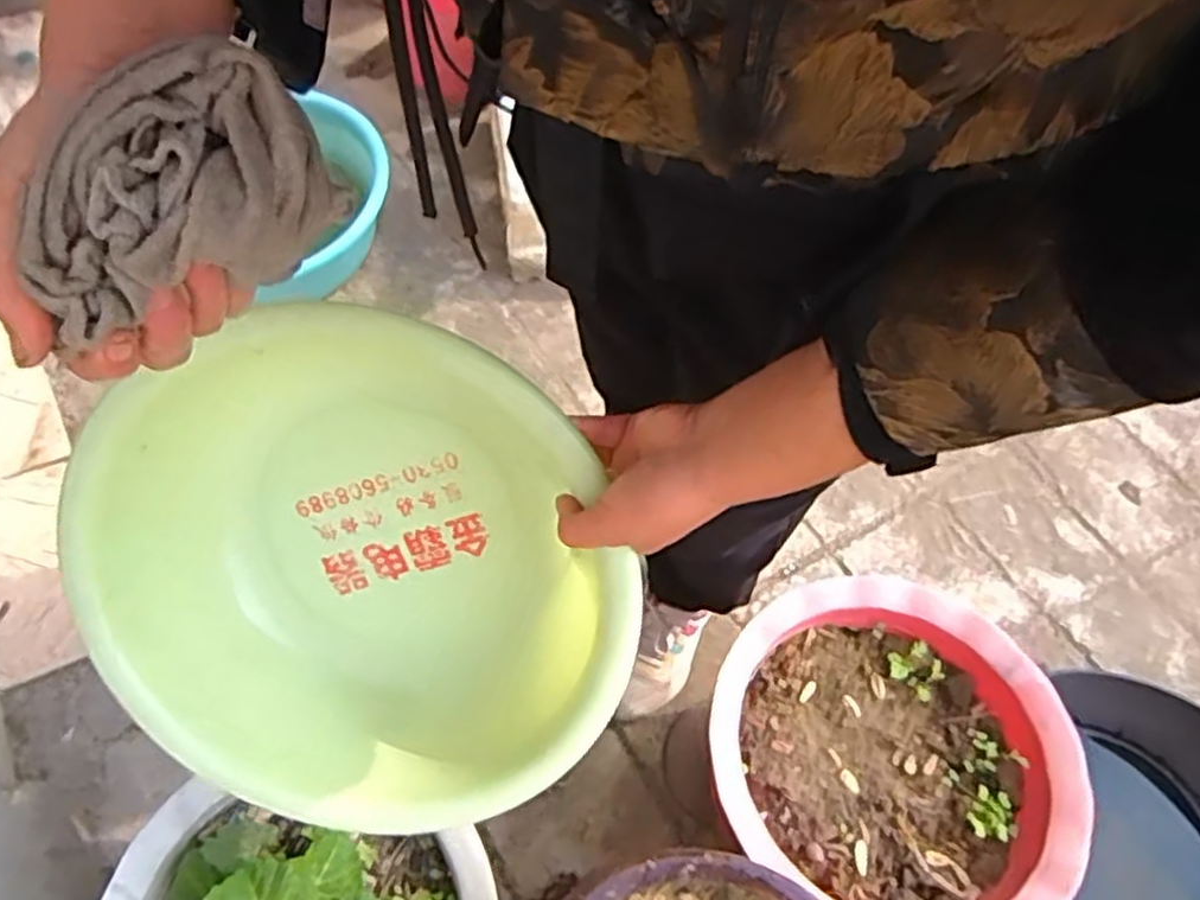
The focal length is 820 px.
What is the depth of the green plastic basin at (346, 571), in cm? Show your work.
Endpoints: (61, 567), (640, 567)
True span ≈ 39.3 cm
Span in the image = 640 - 61 = 579 px
Depth = focal length * true span / span in the image = 820 * 39.3 / 579 = 55.7 cm
